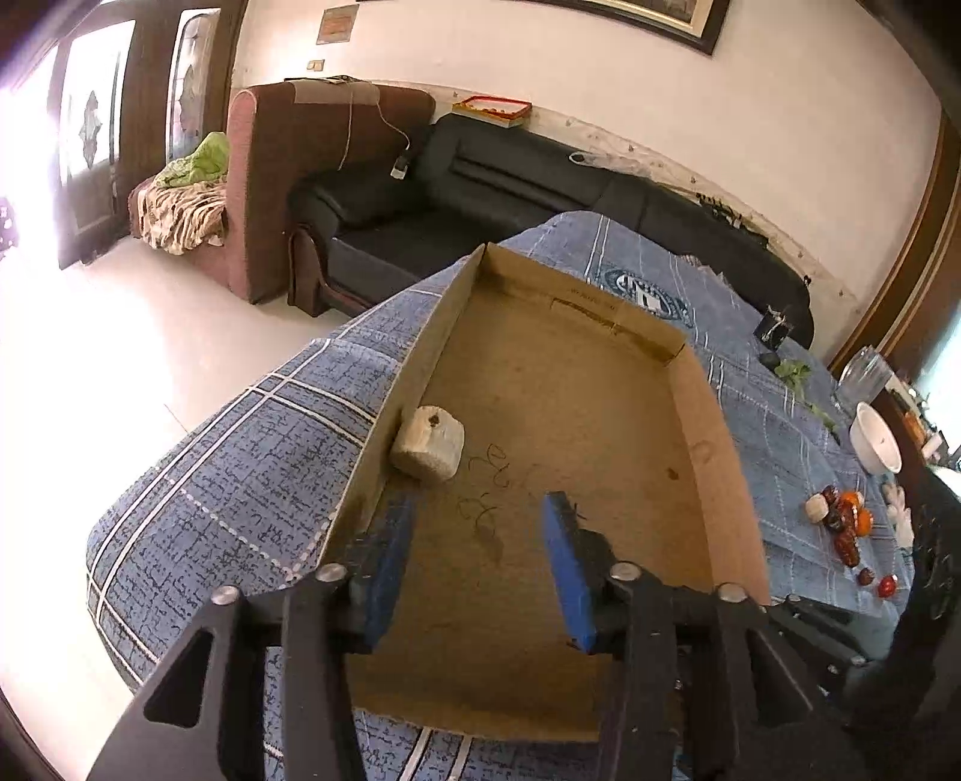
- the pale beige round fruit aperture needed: 27 mm
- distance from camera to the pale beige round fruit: 139 mm
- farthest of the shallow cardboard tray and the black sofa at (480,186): The black sofa
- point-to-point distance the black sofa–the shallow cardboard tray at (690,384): 1339 mm
